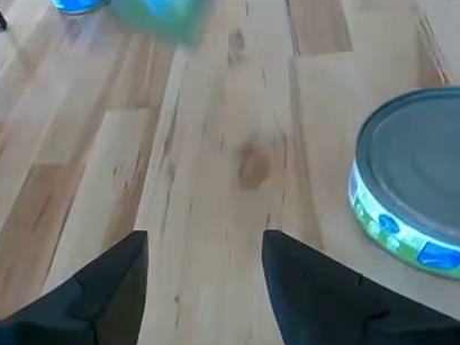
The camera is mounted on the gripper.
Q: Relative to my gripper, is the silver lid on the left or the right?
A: right
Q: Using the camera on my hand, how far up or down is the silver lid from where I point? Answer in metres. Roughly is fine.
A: up by 0.02 metres
